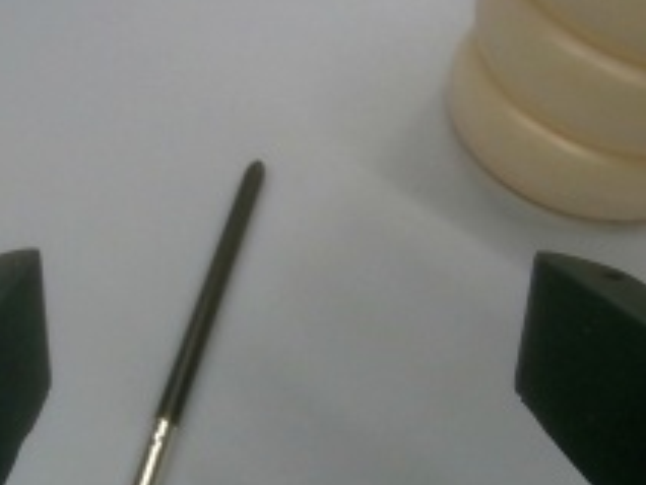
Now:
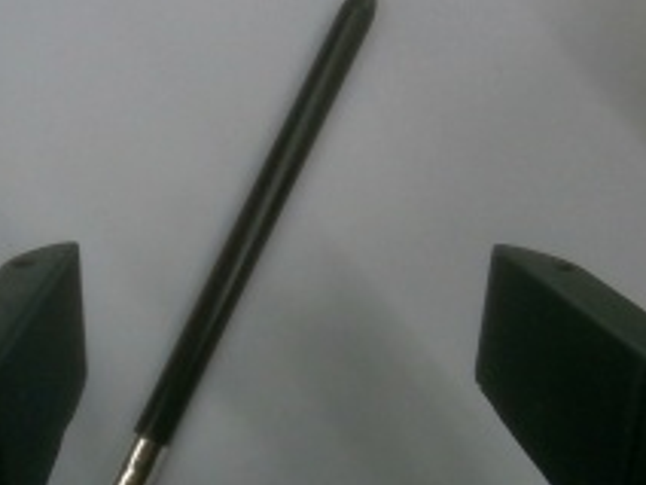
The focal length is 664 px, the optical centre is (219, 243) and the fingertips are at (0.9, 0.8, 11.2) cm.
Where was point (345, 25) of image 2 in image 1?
[249, 179]
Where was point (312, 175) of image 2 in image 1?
[245, 261]
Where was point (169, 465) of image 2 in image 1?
[181, 443]
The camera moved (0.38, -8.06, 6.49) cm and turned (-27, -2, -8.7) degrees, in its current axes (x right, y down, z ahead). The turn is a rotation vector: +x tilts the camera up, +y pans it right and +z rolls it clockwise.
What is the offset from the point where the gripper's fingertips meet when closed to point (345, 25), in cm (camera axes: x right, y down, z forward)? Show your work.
Same point in image 1: (249, 179)
Lens distortion: small
Corrected for the turn = (249, 179) rotated by (27, 2, 8.7) degrees = (318, -171)
Parallax in y = -171 − 25 = -196 px
Pixels from centre = -171 − 243 = -414 px
Depth = (focal length × move down − pixels from centre × move ahead) ÷ parallax = (664 × (-8.06) − (-414) × 6.49) ÷ (-196) = (-5351.84 − (-2686.86)) ÷ (-196) = -2664.98 ÷ (-196) = 13.6 cm
Right of the camera = (x − centre x) × depth ÷ focal length = (345 − 219) × 13.6 ÷ 664 = 2.6 cm
Down from the camera = (y − centre y) × depth ÷ focal length = (25 − 243) × 13.6 ÷ 664 = -4.5 cm
From the fingertips = (right, down, depth) − fingertips = (2.6, -4.5, 13.6) − (0.9, 0.8, 11.2) = (1.7, -5.3, 2.4) cm
If I closed now, would that point be between the fingertips? no
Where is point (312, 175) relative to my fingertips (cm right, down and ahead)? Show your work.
Same point in image 1: (245, 261)
Lens distortion: small
Corrected for the turn = (245, 261) rotated by (27, 2, 8.7) degrees = (295, -66)
Parallax in y = -66 − 175 = -241 px
Pixels from centre = -66 − 243 = -309 px
Depth = (focal length × move down − pixels from centre × move ahead) ÷ parallax = (664 × (-8.06) − (-309) × 6.49) ÷ (-241) = (-5351.84 − (-2005.41)) ÷ (-241) = -3346.43 ÷ (-241) = 13.9 cm
Right of the camera = (x − centre x) × depth ÷ focal length = (312 − 219) × 13.9 ÷ 664 = 1.9 cm
Down from the camera = (y − centre y) × depth ÷ focal length = (175 − 243) × 13.9 ÷ 664 = -1.4 cm
From the fingertips = (right, down, depth) − fingertips = (1.9, -1.4, 13.9) − (0.9, 0.8, 11.2) = (1.0, -2.2, 2.7) cm
If I closed now, would that point be between the fingertips? no
